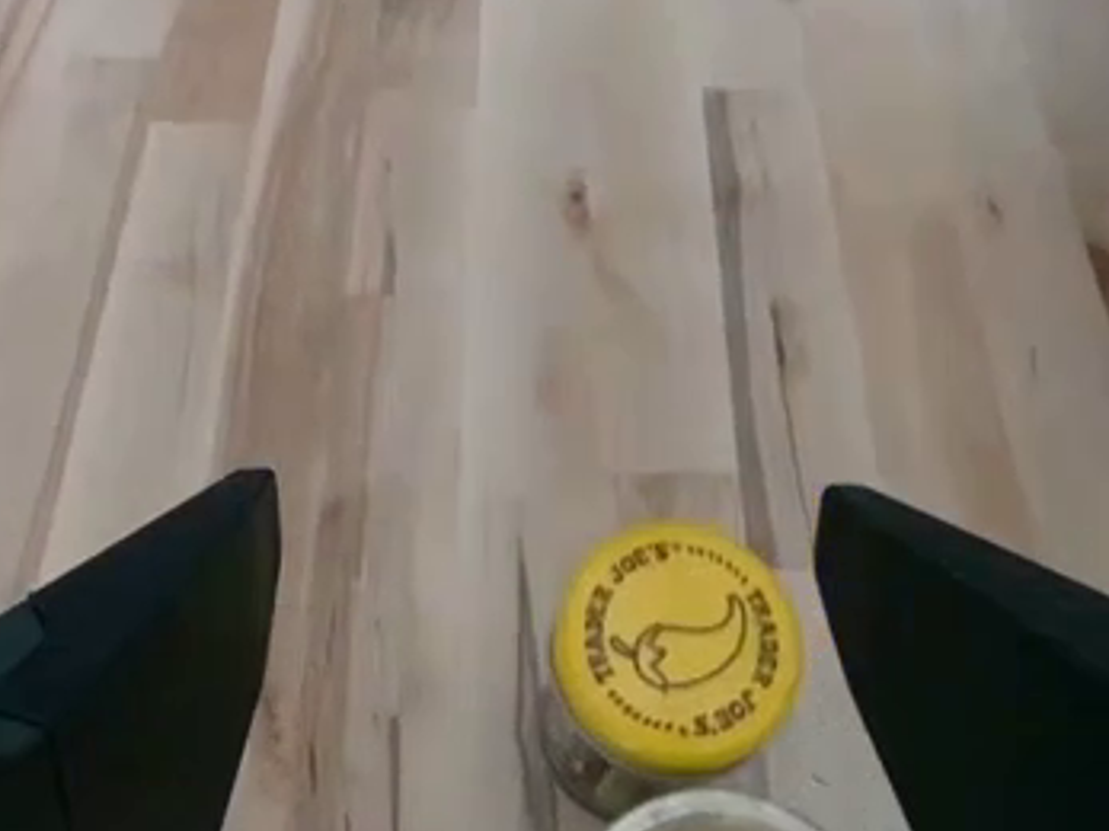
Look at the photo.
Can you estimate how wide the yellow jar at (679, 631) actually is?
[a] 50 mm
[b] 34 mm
a
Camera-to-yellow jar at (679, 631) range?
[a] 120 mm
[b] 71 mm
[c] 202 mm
c
